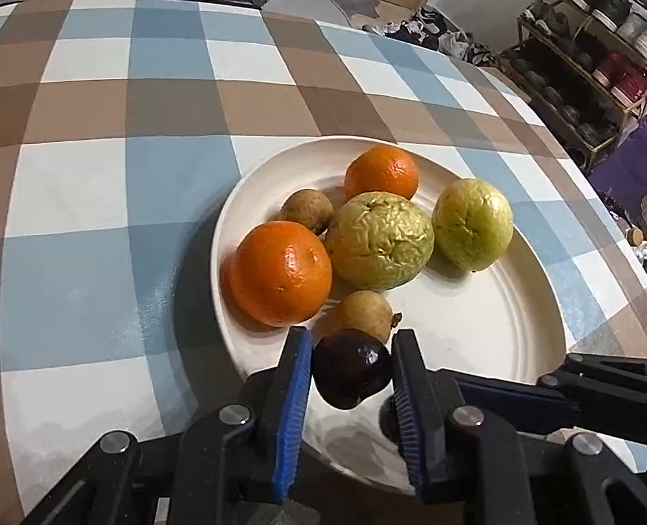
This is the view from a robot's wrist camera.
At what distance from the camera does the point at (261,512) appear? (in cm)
12.6

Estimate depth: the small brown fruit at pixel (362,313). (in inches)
6.2

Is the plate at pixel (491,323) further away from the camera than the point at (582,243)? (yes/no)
no

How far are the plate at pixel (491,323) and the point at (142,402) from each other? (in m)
0.187

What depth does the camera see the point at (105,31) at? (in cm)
24.9

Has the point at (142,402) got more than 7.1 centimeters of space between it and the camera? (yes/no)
yes

